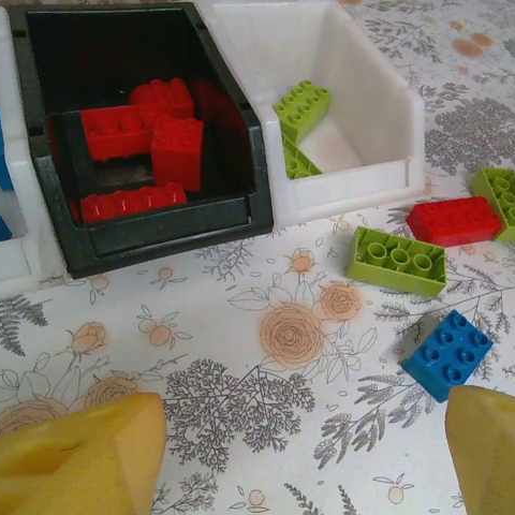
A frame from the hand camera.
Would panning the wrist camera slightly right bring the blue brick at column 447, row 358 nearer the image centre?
Yes.
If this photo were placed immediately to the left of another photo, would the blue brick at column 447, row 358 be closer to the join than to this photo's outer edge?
Yes.
